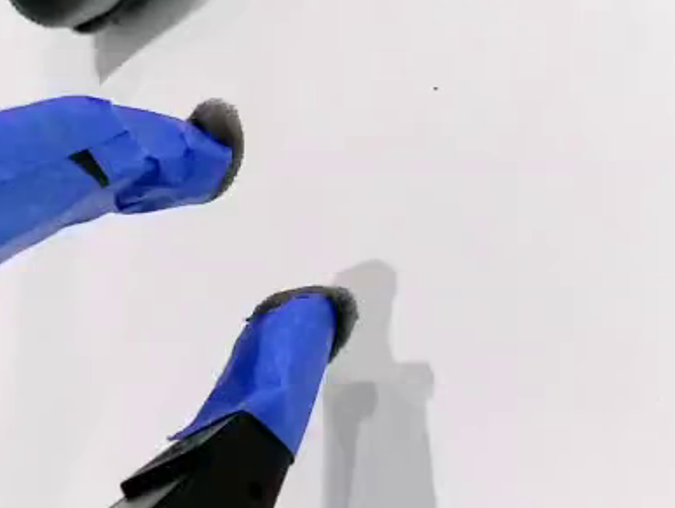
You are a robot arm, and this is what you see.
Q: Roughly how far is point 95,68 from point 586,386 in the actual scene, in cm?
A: 19.9 cm
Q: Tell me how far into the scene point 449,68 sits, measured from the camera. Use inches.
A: 6.0 in
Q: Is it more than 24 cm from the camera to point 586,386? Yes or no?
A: no
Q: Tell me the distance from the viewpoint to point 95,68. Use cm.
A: 25.7 cm
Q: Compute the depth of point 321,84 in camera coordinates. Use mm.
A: 177 mm
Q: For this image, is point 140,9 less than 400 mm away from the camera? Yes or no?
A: yes
